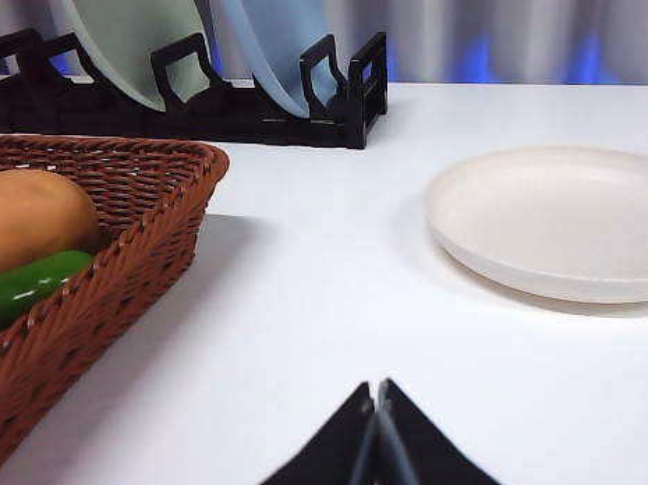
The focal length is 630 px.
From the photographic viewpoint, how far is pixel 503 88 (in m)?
0.738

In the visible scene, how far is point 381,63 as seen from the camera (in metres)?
0.644

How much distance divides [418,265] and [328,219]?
9.4 centimetres

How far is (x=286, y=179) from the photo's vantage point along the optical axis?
1.760 feet

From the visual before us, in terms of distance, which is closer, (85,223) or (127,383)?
(127,383)

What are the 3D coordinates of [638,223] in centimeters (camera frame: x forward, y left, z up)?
(40.6, -21.0, 1.3)

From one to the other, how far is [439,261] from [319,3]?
1.300 feet

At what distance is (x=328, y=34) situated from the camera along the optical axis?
0.681 m

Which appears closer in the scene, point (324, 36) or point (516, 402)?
point (516, 402)

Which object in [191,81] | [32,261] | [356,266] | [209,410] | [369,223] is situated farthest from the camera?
[191,81]

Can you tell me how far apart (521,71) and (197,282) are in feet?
1.730

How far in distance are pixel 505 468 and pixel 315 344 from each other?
0.395 ft

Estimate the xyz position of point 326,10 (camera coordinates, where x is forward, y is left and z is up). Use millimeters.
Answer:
(769, -4, 276)

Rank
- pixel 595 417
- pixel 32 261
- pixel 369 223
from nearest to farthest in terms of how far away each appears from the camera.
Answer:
1. pixel 595 417
2. pixel 32 261
3. pixel 369 223

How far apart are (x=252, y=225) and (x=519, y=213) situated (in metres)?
0.190

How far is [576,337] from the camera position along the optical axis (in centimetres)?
31.6

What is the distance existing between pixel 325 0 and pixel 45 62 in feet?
1.033

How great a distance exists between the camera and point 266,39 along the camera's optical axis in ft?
1.933

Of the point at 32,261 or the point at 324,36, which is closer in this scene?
the point at 32,261

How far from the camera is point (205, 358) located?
0.327 meters

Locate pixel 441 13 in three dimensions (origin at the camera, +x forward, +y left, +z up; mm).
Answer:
(740, -137, 267)

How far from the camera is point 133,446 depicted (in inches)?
10.92

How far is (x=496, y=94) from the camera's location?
2.370ft
